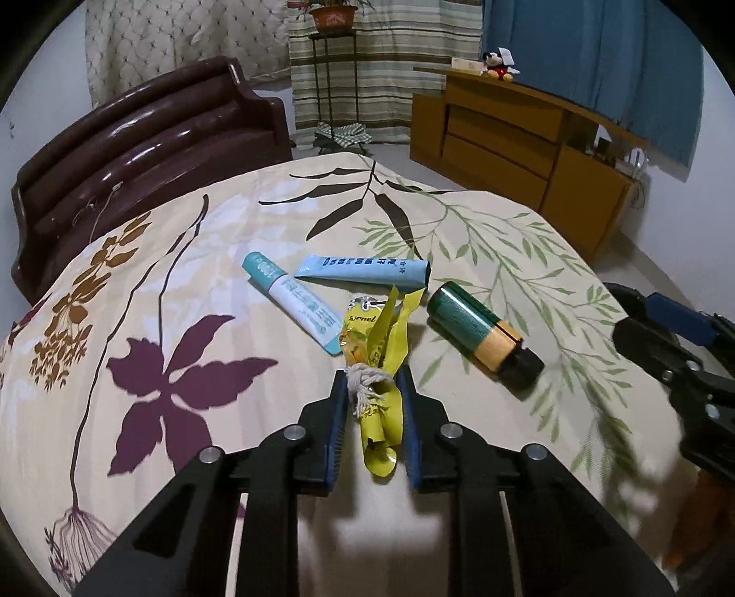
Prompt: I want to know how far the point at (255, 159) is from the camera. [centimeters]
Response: about 139.1 centimeters

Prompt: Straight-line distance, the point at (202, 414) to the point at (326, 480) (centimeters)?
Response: about 9.6 centimeters

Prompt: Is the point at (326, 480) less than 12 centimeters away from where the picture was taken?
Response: yes

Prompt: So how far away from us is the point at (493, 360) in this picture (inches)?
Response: about 5.1 inches

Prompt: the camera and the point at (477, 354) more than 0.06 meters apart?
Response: yes

